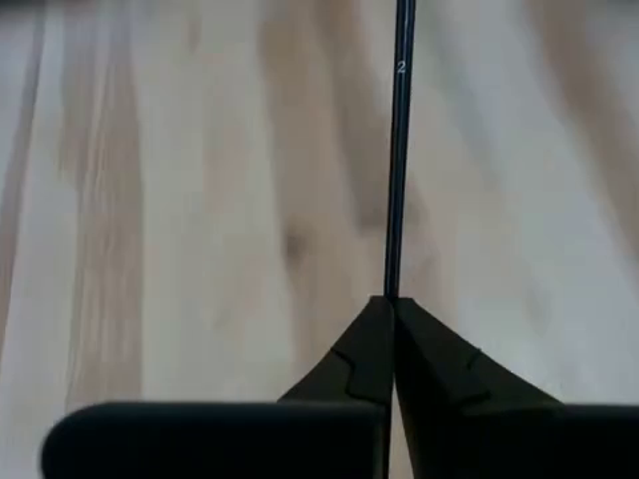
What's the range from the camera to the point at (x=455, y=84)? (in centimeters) Roughly 26.5 cm
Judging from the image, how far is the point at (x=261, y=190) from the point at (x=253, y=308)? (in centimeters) Roughly 7.3 cm
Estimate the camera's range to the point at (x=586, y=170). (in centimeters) Roughly 22.6 cm
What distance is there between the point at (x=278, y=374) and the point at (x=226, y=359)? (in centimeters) Roughly 3.0 cm
